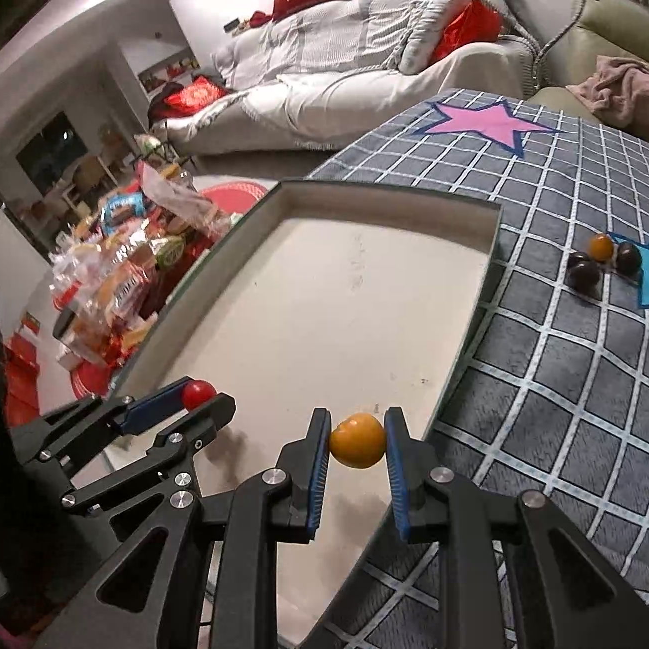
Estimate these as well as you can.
To fit around the orange tomato near (358, 441), the fingers should spread 2.2 cm.
The scene depth at the grey checked cloth near (562, 400) is 14.5 cm.
In the depth comparison of the orange tomato near (358, 441) and the red tomato near (197, 394), the closer one is the orange tomato.
